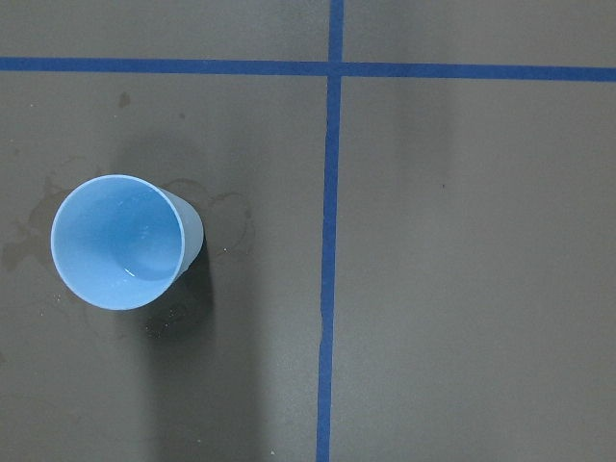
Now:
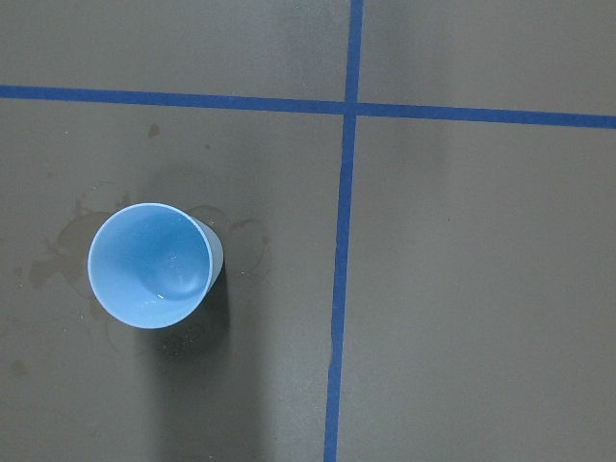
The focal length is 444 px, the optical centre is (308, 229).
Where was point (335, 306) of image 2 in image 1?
[324, 282]
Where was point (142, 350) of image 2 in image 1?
[124, 333]
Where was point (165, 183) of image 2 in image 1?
[138, 156]
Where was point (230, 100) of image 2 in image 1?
[204, 64]
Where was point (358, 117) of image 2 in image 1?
[343, 78]
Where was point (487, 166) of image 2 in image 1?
[484, 128]
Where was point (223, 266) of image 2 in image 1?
[204, 242]
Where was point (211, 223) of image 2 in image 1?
[189, 198]
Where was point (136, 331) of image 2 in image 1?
[114, 313]
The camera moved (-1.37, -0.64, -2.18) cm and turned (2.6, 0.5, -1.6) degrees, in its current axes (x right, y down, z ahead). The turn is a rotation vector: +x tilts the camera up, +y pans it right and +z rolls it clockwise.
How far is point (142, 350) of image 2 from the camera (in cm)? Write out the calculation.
Same point in image 1: (124, 333)
Lens distortion: small
Without the rotation = (124, 333) rotated by (-2.6, -0.5, 1.6) degrees = (114, 350)
Disparity in x = 114 - 142 = -28 px
Pixels from centre = 114 - 308 = -194 px
Depth = (focal length * move right - pixels from centre * move ahead) / disparity = (444 * (-1.37) - (-194) * (-2.18)) / (-28) = (-608.28 - 422.92) / (-28) = -1031.2 / (-28) = 36.8 cm
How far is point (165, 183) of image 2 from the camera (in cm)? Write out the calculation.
Same point in image 1: (138, 156)
Lens distortion: small
Without the rotation = (138, 156) rotated by (-2.6, -0.5, 1.6) degrees = (137, 172)
Disparity in x = 137 - 165 = -28 px
Pixels from centre = 137 - 308 = -171 px
Depth = (focal length * move right - pixels from centre * move ahead) / disparity = (444 * (-1.37) - (-171) * (-2.18)) / (-28) = (-608.28 - 372.78) / (-28) = -981.06 / (-28) = 35.0 cm
